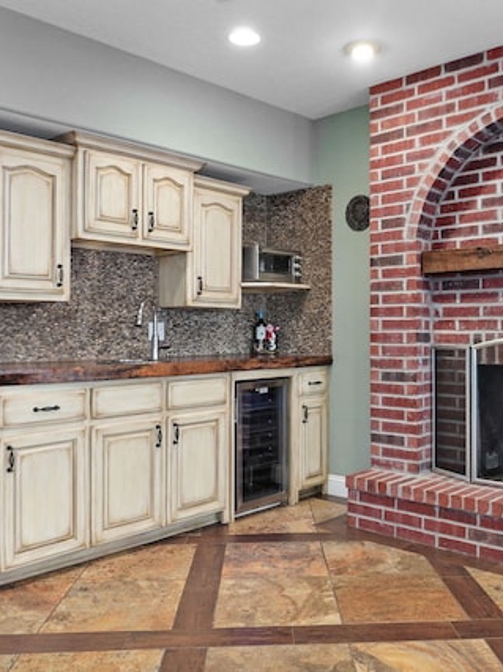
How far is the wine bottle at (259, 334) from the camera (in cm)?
467.2
